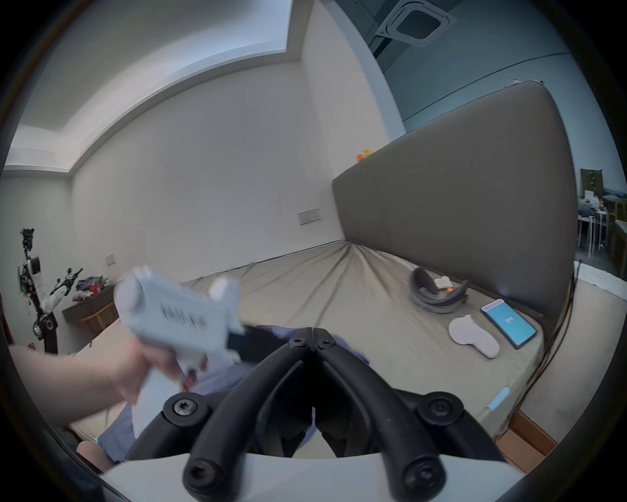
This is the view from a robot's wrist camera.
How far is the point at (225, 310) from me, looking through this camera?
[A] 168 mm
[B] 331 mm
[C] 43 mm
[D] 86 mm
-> A
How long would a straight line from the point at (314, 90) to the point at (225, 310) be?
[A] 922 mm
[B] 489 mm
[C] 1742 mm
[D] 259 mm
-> C
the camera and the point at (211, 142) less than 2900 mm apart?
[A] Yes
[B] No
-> A
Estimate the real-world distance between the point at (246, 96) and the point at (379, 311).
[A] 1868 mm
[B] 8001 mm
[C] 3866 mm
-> A
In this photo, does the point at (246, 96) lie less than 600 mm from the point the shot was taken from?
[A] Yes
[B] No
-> B
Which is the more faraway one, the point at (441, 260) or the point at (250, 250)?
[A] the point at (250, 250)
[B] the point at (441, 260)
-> A
